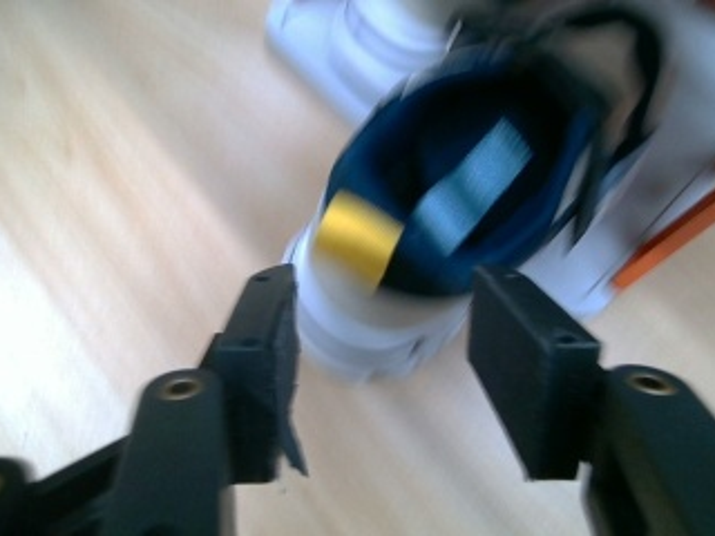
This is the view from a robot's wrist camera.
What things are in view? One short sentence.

A white shoe with a dark blue lining, another white item behind it, black gripper jaws and a pale wood-look surface.

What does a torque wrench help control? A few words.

How tightly a bolt is turned

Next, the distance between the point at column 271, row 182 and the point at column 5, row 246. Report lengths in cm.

Approximately 12.5 cm.

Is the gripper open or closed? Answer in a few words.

It is open.

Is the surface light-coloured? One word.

Yes

